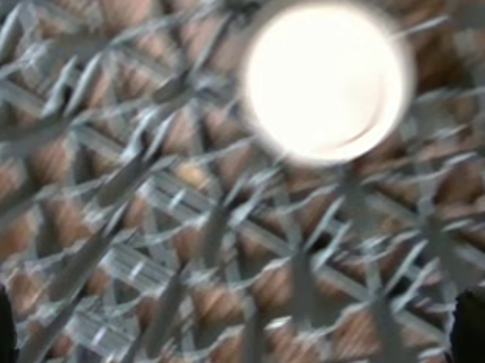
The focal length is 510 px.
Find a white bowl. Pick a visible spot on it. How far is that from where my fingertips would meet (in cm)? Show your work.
Where the fingertips would meet: at (229, 312), depth ≈ 9.5 cm
White bowl: at (326, 75), depth ≈ 17.2 cm
Ahead = object depth - fingertip depth = 17.2 - 9.5 = 7.7 cm
Right of the fingertips ≈ 3.3 cm
Down from the fingertips ≈ -5.2 cm
Distance = √(ahead² + right² + down²) = √(7.7² + 3.3² + (-5.2)²) = 9.9 cm
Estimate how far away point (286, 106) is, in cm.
17.6
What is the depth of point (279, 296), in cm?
30.1
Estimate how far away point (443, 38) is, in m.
0.27
